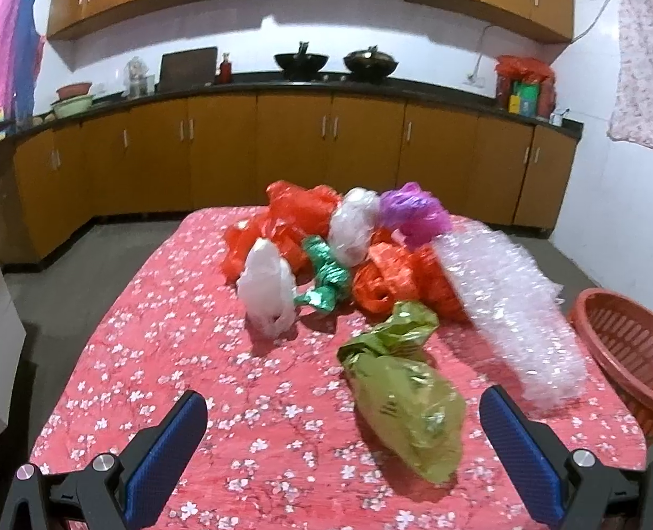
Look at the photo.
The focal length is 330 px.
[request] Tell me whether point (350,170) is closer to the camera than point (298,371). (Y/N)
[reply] N
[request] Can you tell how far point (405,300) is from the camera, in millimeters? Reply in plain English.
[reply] Looking through the camera, point (405,300) is about 273 millimeters away.
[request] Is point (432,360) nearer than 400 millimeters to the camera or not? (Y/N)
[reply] Y
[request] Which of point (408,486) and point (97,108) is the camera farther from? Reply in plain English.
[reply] Of point (408,486) and point (97,108), the camera is farther from point (97,108).
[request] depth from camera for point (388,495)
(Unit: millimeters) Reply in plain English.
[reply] Point (388,495) is at a depth of 162 millimeters.
